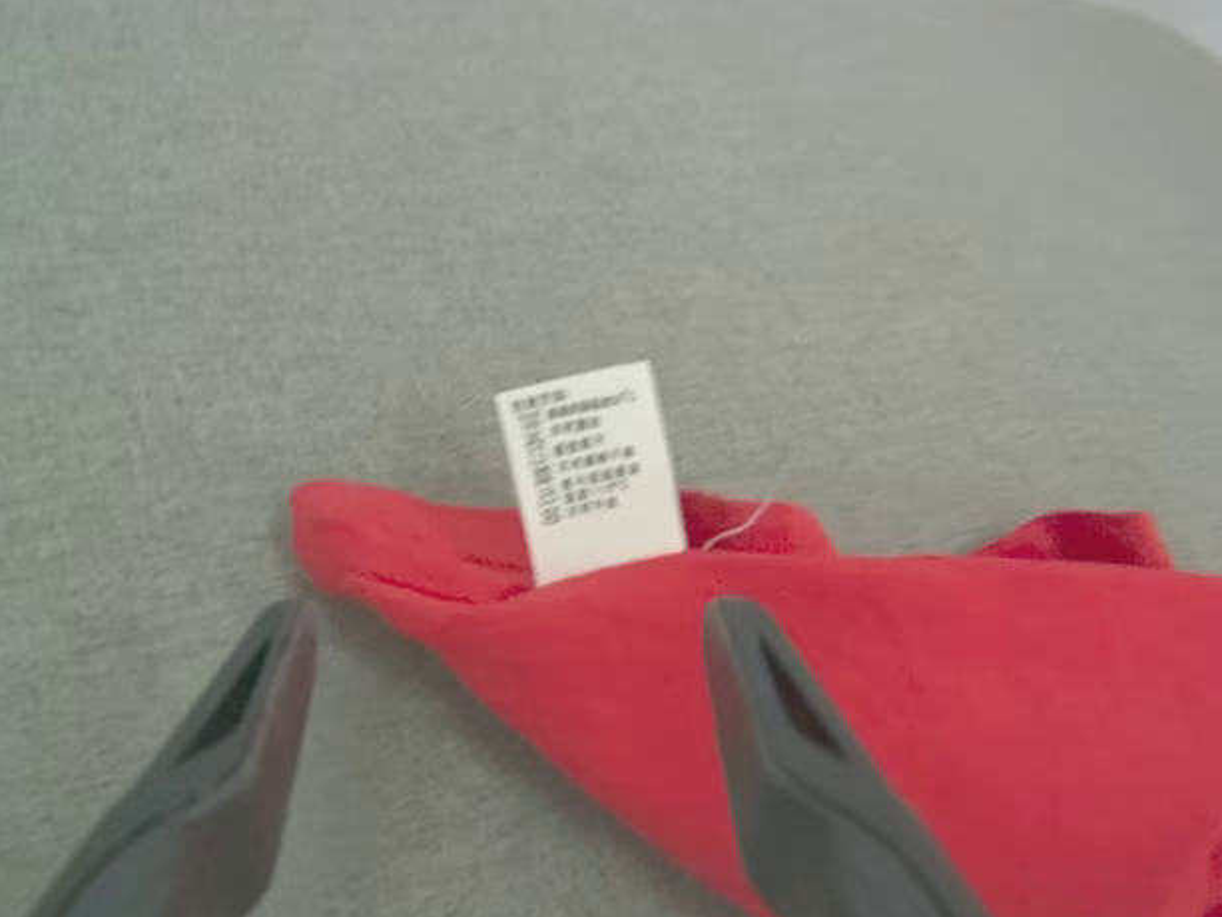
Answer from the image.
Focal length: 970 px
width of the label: 1.0 inches
